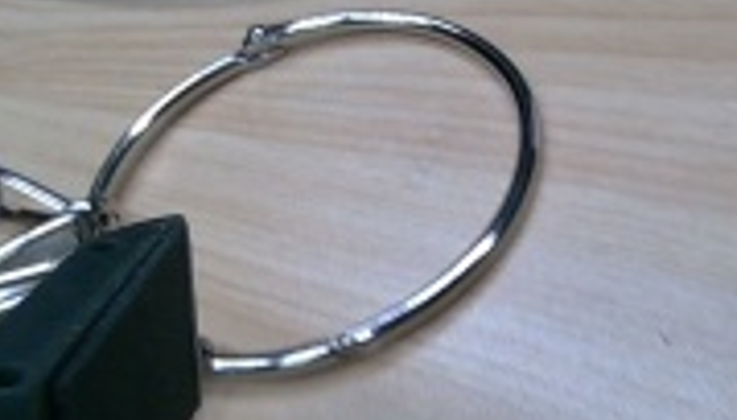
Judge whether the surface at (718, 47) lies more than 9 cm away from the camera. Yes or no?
yes
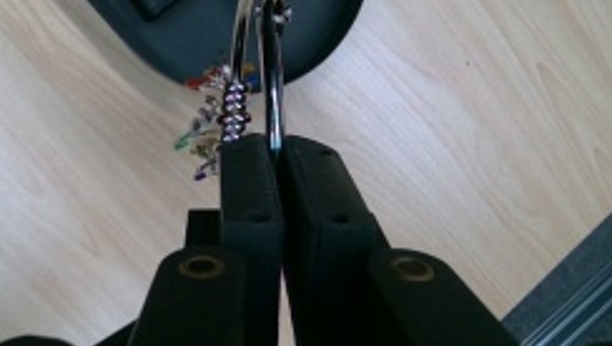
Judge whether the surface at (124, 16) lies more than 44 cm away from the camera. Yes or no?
no
